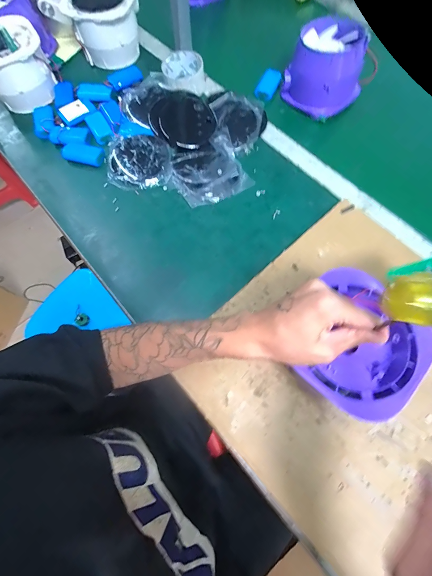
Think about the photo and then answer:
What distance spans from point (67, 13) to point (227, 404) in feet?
2.674

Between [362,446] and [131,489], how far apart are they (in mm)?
270

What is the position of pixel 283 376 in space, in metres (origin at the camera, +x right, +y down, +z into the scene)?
(0.090, 0.118, 0.376)

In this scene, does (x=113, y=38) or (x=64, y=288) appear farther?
(x=64, y=288)

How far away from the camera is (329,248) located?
0.442 metres

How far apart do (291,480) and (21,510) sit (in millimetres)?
281

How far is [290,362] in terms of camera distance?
0.263m

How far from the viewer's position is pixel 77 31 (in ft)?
1.910

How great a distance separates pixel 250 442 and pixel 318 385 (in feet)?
0.410

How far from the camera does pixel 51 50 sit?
26.25 inches

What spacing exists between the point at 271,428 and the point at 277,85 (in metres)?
0.653

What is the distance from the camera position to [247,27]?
2.712 feet

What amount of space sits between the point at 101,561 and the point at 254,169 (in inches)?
21.11

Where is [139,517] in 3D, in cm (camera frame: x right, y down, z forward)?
(-7.1, 21.3, 26.3)

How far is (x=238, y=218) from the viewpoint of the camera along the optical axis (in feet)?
1.568

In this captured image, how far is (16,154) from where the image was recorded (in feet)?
1.765

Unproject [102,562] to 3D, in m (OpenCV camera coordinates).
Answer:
(-0.071, 0.173, 0.178)

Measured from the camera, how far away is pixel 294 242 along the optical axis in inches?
17.73

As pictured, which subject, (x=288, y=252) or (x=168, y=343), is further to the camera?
(x=288, y=252)

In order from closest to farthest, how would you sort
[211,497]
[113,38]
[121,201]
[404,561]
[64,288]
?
[404,561] < [211,497] < [121,201] < [113,38] < [64,288]

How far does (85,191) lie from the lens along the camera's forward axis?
19.61 inches

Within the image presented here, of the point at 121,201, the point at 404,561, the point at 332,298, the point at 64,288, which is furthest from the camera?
the point at 64,288

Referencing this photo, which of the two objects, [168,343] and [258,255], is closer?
[168,343]
